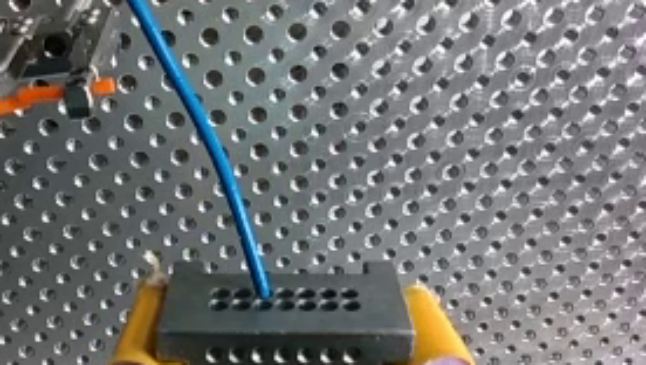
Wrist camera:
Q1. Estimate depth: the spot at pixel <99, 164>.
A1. ~34.6 centimetres

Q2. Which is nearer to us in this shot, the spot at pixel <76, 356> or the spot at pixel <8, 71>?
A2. the spot at pixel <8, 71>

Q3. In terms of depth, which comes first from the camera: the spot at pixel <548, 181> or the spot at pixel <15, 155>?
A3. the spot at pixel <15, 155>

